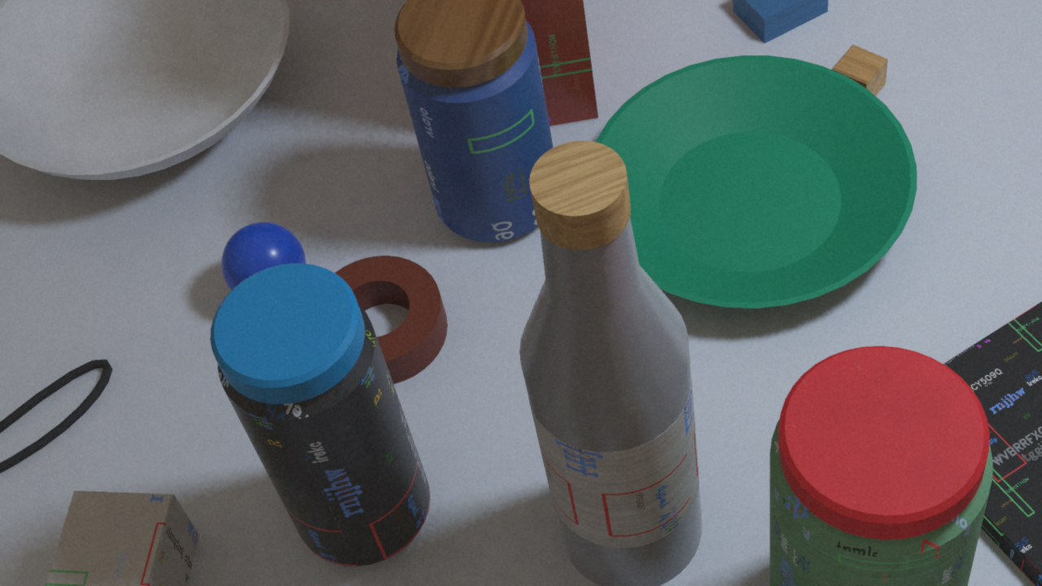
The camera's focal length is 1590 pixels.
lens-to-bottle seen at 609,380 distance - 0.535 metres
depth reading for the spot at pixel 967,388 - 0.531 metres
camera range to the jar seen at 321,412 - 0.576 metres
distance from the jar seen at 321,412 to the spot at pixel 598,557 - 0.135 metres
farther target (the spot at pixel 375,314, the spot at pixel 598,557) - the spot at pixel 375,314
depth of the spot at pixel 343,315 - 0.575 metres
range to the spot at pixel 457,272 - 0.764 metres
